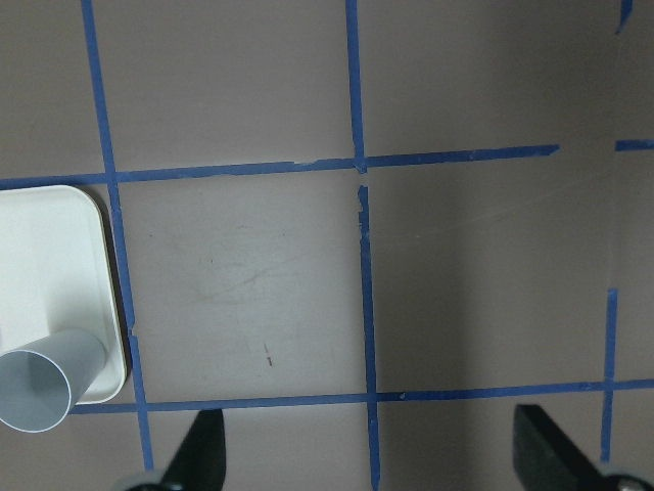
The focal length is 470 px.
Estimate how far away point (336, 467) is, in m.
0.506
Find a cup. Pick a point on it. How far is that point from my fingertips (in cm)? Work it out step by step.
Where the fingertips would meet: at (366, 417), depth ≈ 16.0 cm
Cup: at (46, 373), depth ≈ 46.2 cm
Ahead = object depth − fingertip depth = 46.2 − 16.0 = 30.2 cm
Right of the fingertips ≈ -28.9 cm
Down from the fingertips ≈ 6.6 cm
Straight-line distance = √(ahead² + right² + down²) = √(30.2² + (-28.9)² + 6.6²) = 42.3 cm
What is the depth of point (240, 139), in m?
0.448
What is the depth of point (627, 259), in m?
0.460
